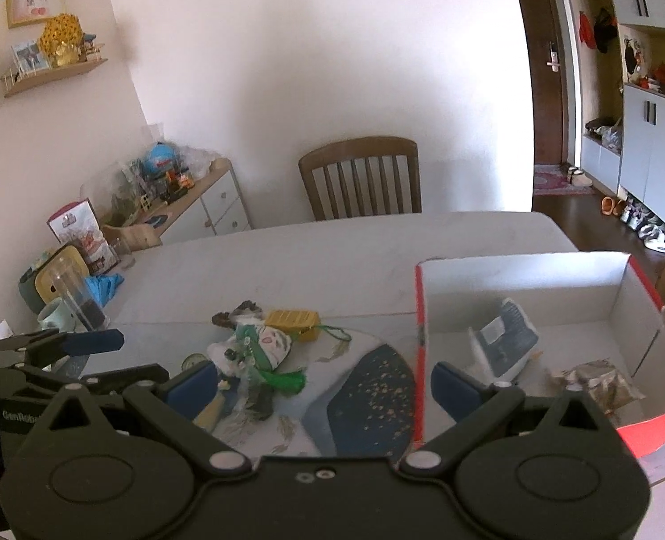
What's the extra depth of the spot at pixel (x=137, y=152) beyond the spot at pixel (x=106, y=520)? Use meters. Digits only.
=> 1.189
What's the distance to the spot at pixel (x=174, y=317) from the camera position? Use meters. Digits only.
=> 0.562
How far does the spot at pixel (x=270, y=364) lie from the point of view of this shot? Use meters. Digits only.
=> 0.392
What's the z-distance of the spot at pixel (x=433, y=356) from the camera? Use meters. Digits only.
=> 0.375
please estimate depth for the spot at pixel (x=496, y=271)
Use meters. Digits only.
=> 0.341
How far into the scene is the spot at pixel (x=355, y=8), counting from the camera? Use meters. Digits only.
=> 0.941
